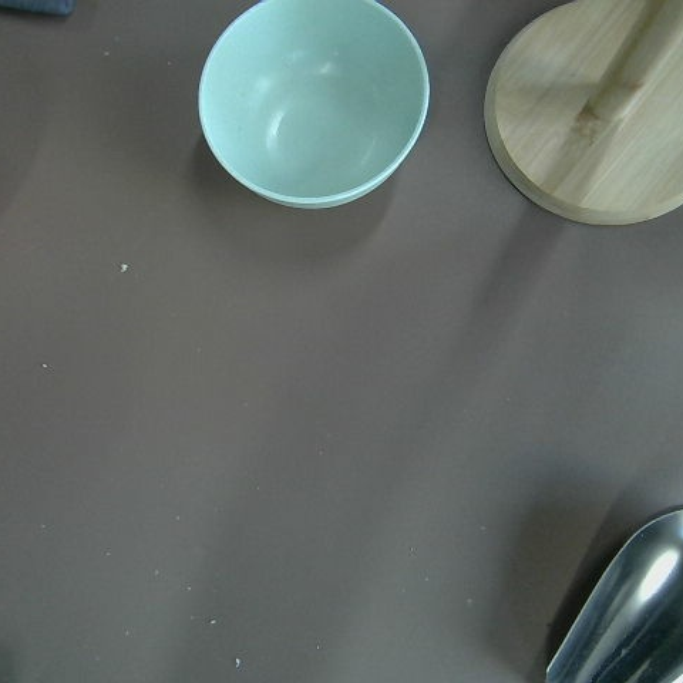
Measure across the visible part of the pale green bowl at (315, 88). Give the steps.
True size ≈ 13.3 cm
Opposite edges: (199, 103), (427, 103)
Size in pixels = 427 − 199 = 228 px
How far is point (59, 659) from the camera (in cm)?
40.3
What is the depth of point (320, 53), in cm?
42.0
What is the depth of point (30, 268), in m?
0.444
